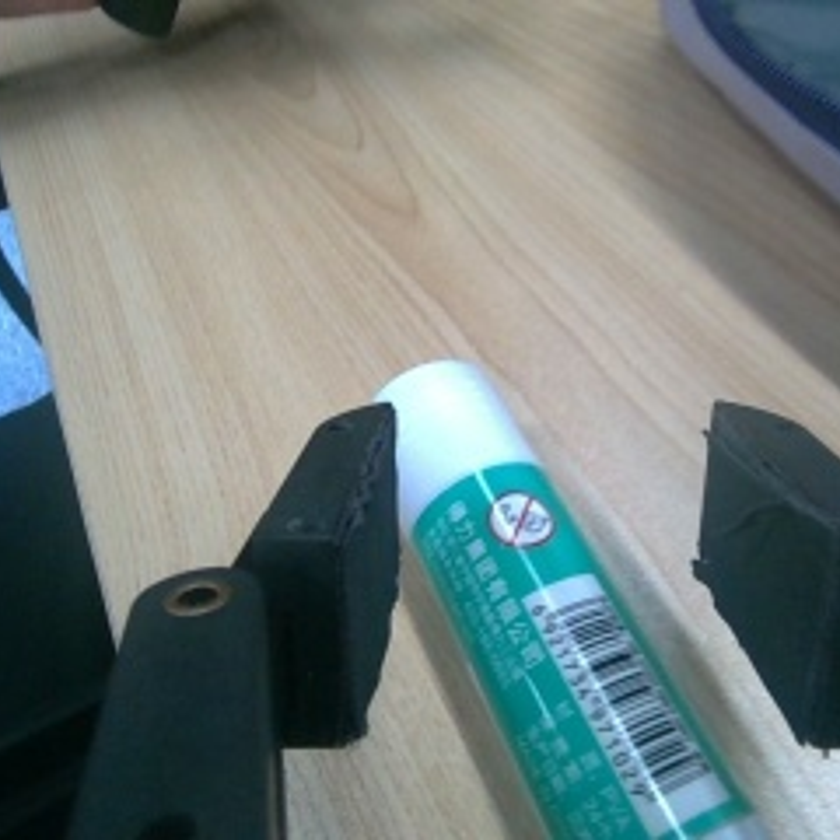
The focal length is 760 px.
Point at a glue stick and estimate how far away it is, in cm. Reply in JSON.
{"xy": [628, 775], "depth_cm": 8.9}
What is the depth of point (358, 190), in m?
0.210
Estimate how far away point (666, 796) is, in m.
0.087
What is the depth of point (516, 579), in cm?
10.5
